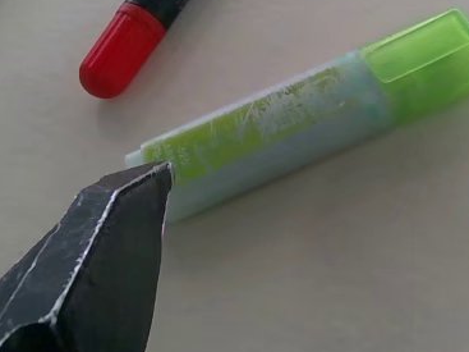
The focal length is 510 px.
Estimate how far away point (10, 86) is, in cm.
18.8
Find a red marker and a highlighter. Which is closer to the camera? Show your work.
Red marker: pixel (141, 22), depth ~ 17.7 cm
Highlighter: pixel (404, 76), depth ~ 14.1 cm
Compare the depths: 14.1 < 17.7
Closer: highlighter
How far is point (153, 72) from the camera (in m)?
0.176
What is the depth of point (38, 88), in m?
0.184
